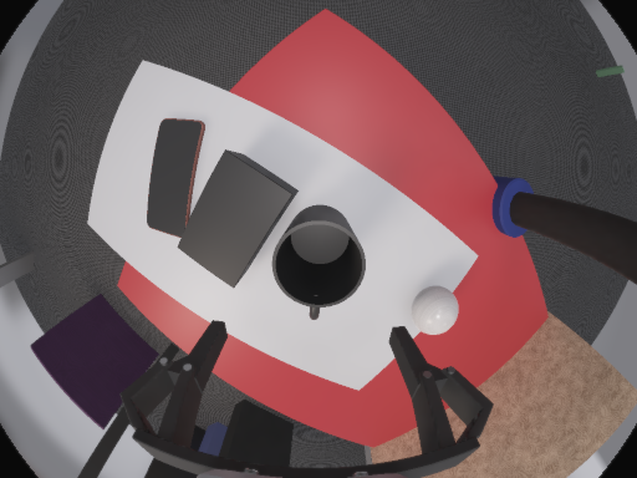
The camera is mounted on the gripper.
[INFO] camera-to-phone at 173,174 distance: 25 cm
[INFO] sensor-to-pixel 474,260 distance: 29 cm
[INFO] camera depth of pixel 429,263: 29 cm
